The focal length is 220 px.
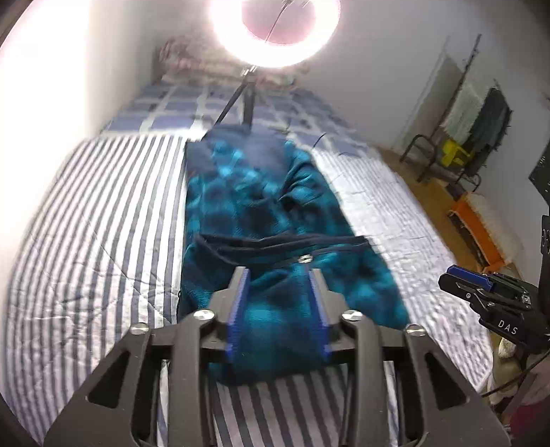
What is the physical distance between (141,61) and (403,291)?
1.155 metres

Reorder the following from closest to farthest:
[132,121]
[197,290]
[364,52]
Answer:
[197,290]
[132,121]
[364,52]

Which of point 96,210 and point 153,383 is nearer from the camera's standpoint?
point 153,383

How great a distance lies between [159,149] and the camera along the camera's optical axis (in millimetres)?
409

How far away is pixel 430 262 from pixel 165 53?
1275mm

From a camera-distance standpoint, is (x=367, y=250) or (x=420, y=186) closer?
(x=367, y=250)

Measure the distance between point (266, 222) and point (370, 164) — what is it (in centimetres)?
53.2

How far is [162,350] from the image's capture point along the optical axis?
2.37 inches

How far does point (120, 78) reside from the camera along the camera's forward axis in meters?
0.477

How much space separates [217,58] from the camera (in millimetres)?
773

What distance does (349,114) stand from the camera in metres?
1.745

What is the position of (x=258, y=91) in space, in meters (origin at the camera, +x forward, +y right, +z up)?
(0.951, -0.087, 0.669)

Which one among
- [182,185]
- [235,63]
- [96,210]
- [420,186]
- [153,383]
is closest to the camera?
[153,383]

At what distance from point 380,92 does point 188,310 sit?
2.190 metres

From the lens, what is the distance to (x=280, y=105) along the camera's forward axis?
887 mm

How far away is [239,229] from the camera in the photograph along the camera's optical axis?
0.273 metres

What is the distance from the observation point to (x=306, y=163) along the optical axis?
374 millimetres

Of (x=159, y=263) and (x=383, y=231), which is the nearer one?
(x=159, y=263)

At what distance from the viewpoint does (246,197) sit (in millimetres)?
298

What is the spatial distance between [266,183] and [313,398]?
300mm

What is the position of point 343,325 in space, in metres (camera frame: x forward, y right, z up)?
(0.072, 0.026, -0.039)

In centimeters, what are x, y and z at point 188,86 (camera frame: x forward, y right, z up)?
(80.7, -40.9, 63.7)

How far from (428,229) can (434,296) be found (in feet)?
0.778
